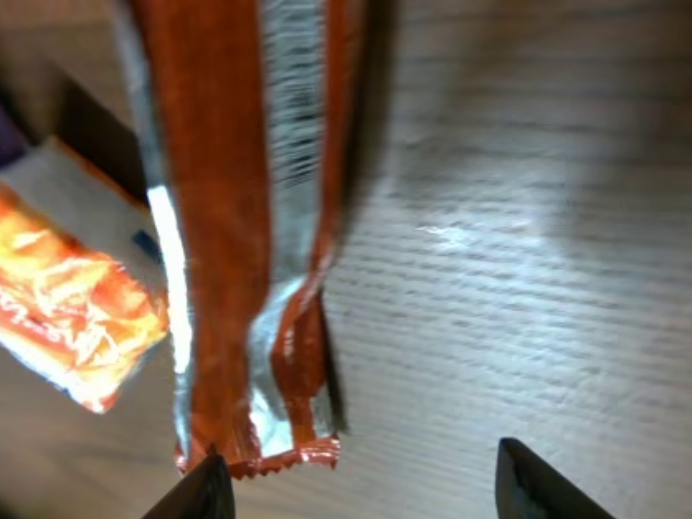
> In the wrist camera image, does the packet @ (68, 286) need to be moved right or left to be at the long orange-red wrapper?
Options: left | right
right
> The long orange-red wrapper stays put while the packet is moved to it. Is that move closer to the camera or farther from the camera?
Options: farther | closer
closer
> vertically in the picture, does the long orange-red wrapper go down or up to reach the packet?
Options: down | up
down
